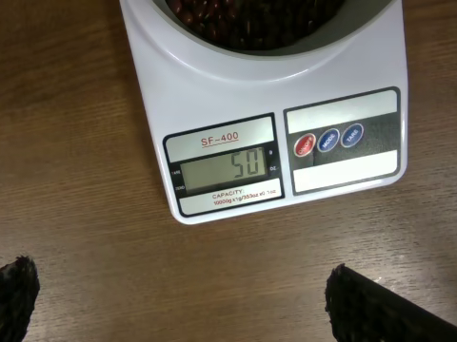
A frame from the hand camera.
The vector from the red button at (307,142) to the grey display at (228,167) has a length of 2 in.
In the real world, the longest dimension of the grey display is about 2 in.
